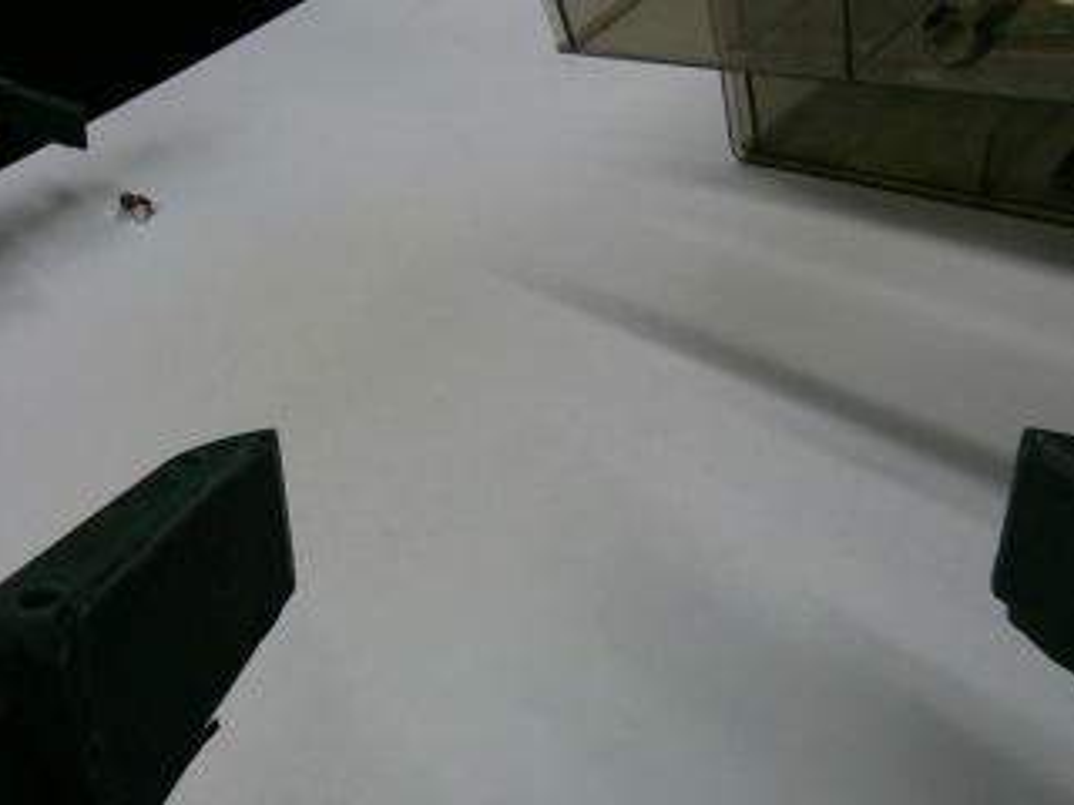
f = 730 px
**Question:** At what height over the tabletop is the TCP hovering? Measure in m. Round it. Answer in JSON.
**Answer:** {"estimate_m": 0.05}

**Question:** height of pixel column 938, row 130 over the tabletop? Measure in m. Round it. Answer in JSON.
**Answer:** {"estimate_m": 0.02}

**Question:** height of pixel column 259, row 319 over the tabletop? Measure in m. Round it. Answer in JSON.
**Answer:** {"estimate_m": 0.00}

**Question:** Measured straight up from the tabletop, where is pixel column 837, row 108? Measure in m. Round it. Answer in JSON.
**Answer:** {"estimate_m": 0.02}

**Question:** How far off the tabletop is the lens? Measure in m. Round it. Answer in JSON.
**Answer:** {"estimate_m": 0.13}

